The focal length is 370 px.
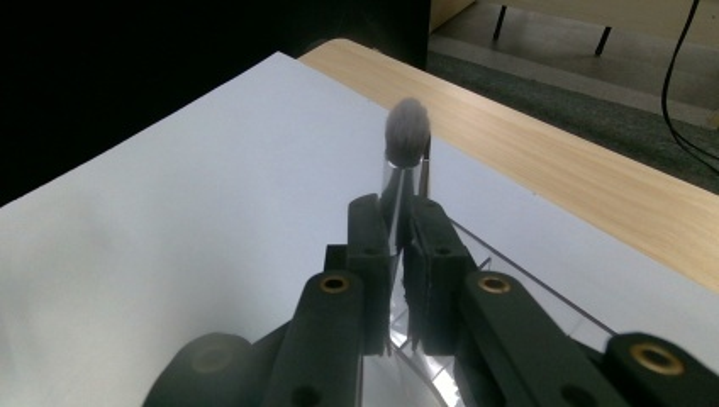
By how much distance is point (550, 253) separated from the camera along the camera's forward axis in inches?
10.18

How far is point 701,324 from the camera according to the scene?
0.214m

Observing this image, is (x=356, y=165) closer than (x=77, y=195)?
Yes

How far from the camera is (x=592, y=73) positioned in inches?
55.00

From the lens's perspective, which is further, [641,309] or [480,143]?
[480,143]

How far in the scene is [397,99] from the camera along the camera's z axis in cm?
43.4

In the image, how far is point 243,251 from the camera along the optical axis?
1.005ft

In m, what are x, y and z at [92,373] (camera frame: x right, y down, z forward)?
(-0.190, 0.123, 0.261)

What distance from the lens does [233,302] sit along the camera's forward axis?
278 millimetres

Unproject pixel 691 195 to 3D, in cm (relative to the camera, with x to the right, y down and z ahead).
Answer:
(26.4, -0.5, 29.1)

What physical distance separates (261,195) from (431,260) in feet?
0.941

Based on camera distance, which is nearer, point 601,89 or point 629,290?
point 629,290

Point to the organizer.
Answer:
(526, 290)

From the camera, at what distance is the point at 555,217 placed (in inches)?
10.84

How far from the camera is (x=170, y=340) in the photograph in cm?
26.7

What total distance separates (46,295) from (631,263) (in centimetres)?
45.6

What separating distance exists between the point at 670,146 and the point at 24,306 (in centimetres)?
151.4

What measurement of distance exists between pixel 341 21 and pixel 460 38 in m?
0.939
